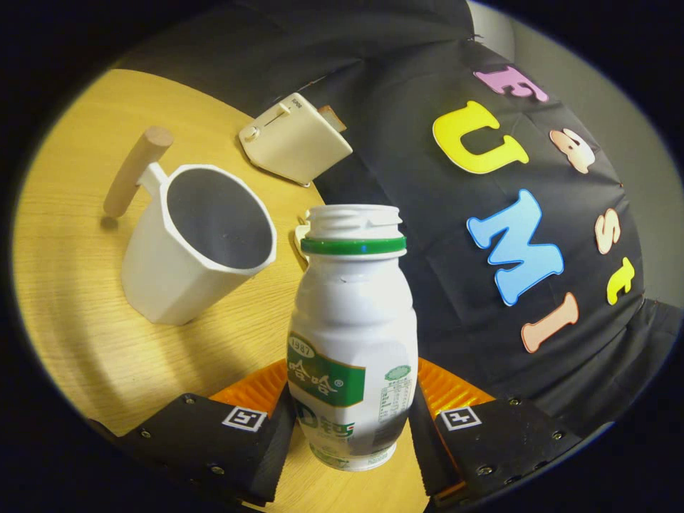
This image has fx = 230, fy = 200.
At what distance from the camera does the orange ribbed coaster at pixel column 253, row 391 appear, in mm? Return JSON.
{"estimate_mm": 90}

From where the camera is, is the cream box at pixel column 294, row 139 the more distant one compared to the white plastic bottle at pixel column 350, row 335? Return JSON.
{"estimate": true}

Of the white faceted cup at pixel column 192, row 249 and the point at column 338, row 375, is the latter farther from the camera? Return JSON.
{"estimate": false}

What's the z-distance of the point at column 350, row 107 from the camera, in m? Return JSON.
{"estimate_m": 0.813}

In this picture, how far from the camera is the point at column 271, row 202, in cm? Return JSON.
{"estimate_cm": 48.3}

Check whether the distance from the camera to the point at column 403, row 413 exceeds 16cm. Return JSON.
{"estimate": false}

